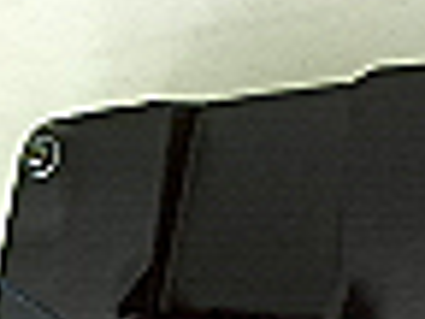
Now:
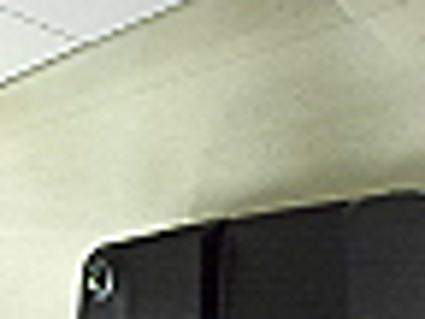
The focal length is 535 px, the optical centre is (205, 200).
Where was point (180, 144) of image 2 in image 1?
[146, 48]
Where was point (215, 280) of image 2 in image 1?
[182, 162]
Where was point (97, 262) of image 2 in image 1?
[42, 138]
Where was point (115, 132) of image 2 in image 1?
[73, 31]
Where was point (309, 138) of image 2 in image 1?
[294, 50]
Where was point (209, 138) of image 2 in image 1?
[181, 43]
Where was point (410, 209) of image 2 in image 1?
out of view
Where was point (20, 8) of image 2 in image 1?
out of view
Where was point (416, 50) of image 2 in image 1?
out of view
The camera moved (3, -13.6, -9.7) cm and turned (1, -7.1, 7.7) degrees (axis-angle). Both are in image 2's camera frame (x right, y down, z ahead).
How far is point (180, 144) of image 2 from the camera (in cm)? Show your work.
Match in image 1: (146, 48)
Lens distortion: small
Without the rotation = (146, 48) rotated by (-1, 7.1, -7.7) degrees = (194, 64)
Shift in y = 64 − 144 = -80 px
Pixels from centre = 64 − 200 = -136 px
Depth = (focal length × move down − pixels from centre × move ahead) ÷ shift = (535 × (-13.6) − (-136) × (-9.7)) ÷ (-80) = (-7276 − 1319.2) ÷ (-80) = -8595.2 ÷ (-80) = 107.4 cm
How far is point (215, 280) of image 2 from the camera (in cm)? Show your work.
Match in image 1: (182, 162)
Lens distortion: small
Without the rotation = (182, 162) rotated by (-1, 7.1, -7.7) degrees = (244, 170)
Shift in y = 170 − 280 = -110 px
Pixels from centre = 170 − 200 = -30 px
Depth = (focal length × move down − pixels from centre × move ahead) ÷ shift = (535 × (-13.6) − (-30) × (-9.7)) ÷ (-110) = (-7276 − 291) ÷ (-110) = -7567 ÷ (-110) = 68.8 cm
